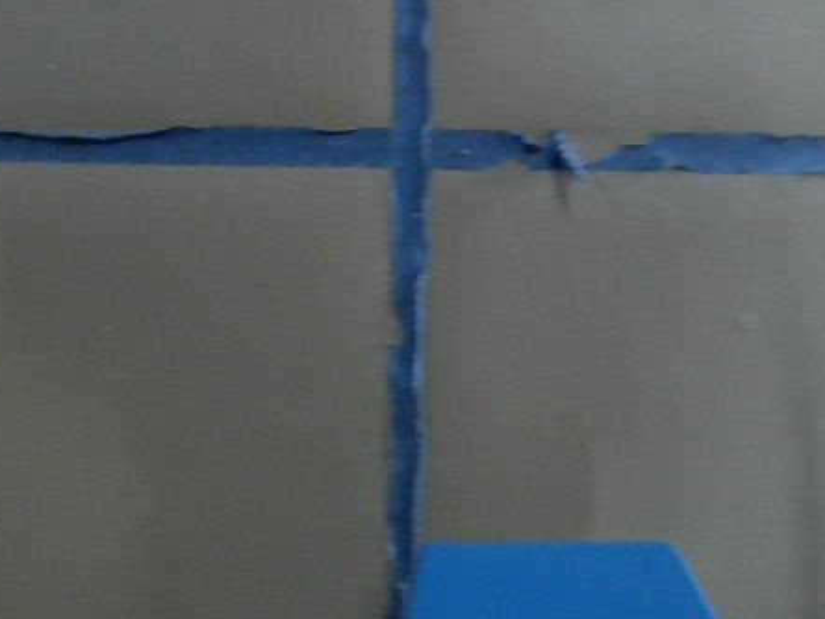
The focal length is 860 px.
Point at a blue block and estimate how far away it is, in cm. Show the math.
Position in the image: (499, 608)
Endpoints: (406, 610), (710, 610)
Span in the image = 710 − 406 = 304 px
Actual span ≈ 4.9 cm
Depth = focal length × actual span / span in the image = 860 × 4.9 / 304 = 13.9 cm
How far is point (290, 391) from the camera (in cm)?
20.9
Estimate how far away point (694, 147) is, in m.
0.208
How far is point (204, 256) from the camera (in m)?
0.212
